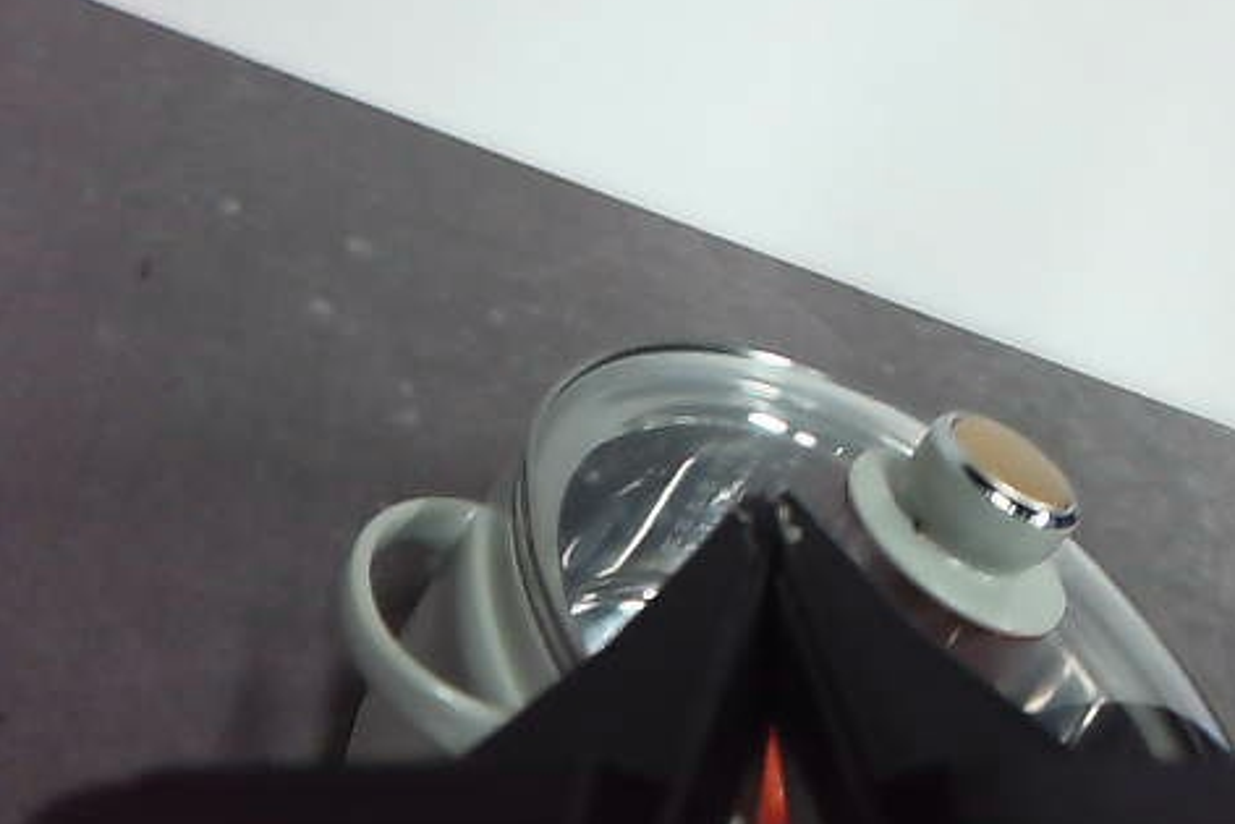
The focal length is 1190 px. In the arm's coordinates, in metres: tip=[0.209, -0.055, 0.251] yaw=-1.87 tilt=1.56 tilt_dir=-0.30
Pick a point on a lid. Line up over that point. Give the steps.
Lid: at (697, 503)
Spot straight below the gripper: below the image
Offset right in the image ~ 0.046 m
Offset up in the image ~ 0.241 m
Image right, in the arm's axes = (cos(yaw), sin(yaw)) = (cos(-1.87), sin(-1.87)) = (-0.295, -0.956)
Image up, in the arm's axes = (-sin(yaw), cos(yaw)) = (0.956, -0.295)
Move = offset right * image right + offset up * image up = 0.046 * (-0.295, -0.956) + 0.241 * (0.956, -0.295) = (0.217, -0.115) m
Target = tip + move = (0.209, -0.055) + (0.217, -0.115) = (0.426, -0.170) m
Distance to move = sqrt(0.217**2 + (-0.115)**2) = 0.246 m
Lined up before moving (within 0.02 m)? 0.246 >= 0.02, so no
